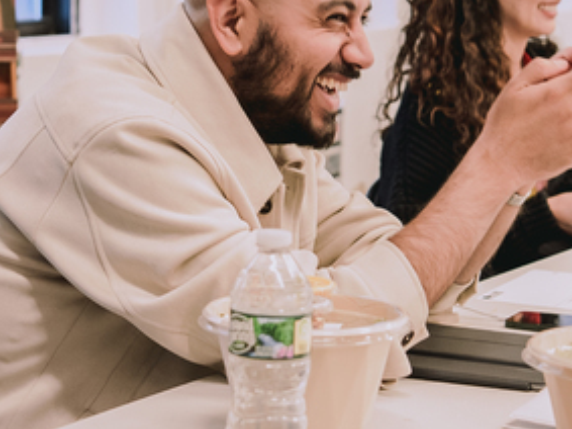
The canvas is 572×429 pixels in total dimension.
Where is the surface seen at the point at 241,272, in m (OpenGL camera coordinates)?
(-0.04, -0.05, -1.18)

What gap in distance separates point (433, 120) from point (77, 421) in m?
1.40

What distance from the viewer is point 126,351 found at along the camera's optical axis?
1.44 m

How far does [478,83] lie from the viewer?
2605mm

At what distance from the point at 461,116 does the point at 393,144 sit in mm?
145

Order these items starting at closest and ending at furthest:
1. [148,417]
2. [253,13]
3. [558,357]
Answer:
1. [558,357]
2. [148,417]
3. [253,13]

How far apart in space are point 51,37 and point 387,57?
134 centimetres

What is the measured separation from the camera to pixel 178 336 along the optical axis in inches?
51.2

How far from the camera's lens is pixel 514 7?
275 centimetres

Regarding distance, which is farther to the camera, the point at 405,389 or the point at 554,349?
the point at 405,389

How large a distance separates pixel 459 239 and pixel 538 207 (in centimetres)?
104

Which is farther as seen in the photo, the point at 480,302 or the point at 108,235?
the point at 480,302

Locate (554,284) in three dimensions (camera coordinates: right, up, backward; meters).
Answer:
(0.39, -0.10, -1.92)

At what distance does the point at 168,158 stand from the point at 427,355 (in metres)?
0.36

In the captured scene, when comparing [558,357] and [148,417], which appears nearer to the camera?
[558,357]

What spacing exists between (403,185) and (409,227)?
3.03 ft

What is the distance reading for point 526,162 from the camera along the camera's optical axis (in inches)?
63.2

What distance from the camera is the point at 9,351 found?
140 cm

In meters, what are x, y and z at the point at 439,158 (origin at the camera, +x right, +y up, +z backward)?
(0.29, 0.11, -2.53)

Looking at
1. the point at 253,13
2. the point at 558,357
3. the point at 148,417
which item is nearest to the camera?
the point at 558,357

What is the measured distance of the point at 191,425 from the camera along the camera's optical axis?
1.25m

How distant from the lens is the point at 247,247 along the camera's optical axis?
4.23 ft

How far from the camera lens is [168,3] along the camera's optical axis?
13.8ft
